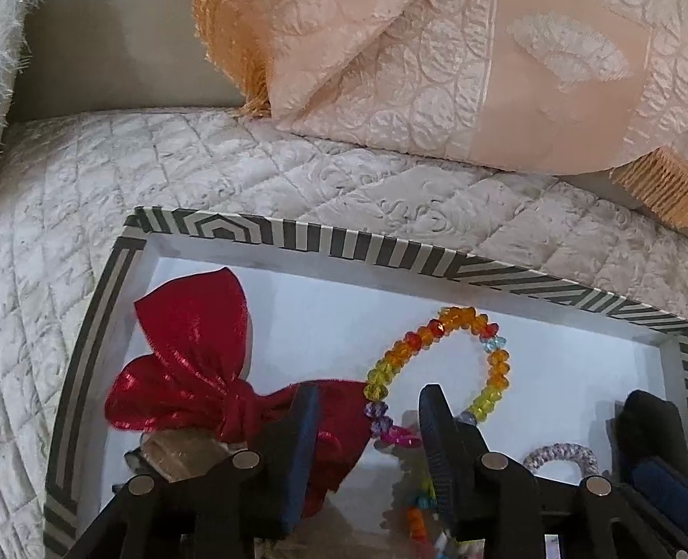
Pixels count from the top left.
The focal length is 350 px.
Q1. Where along the depth axis is the spot at pixel [435, 122], counting from the camera?
A1. approx. 0.204 meters

Q2. Give me the depth of the spot at pixel [366, 42].
A2. approx. 0.170 meters

Q3. How far away from the viewer does the spot at pixel [580, 279] sit?
A3. approx. 0.189 meters

Q4. What's the depth to the spot at pixel [121, 450]?
A4. approx. 0.120 meters

Q5. What distance separates the spot at pixel [121, 450] from the spot at pixel [366, 42]?
A5. approx. 0.239 meters

